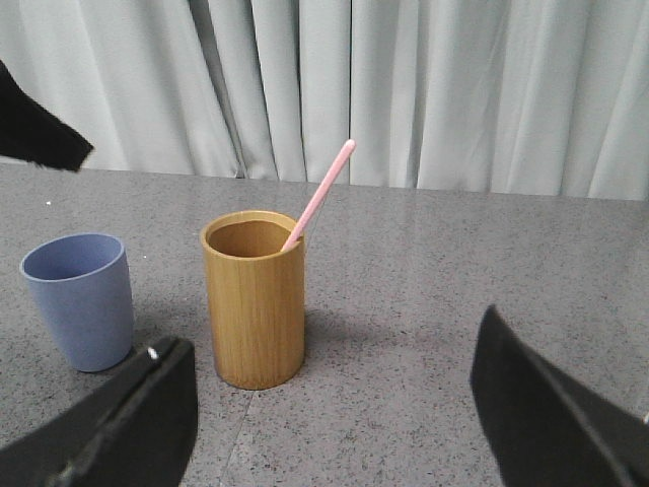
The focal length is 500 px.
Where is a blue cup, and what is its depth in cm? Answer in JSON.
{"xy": [88, 327], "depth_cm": 40.9}
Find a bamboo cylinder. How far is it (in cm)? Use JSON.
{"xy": [256, 281], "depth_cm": 37.0}
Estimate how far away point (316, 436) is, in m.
0.383
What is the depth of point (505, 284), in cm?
56.3
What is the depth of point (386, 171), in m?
0.812
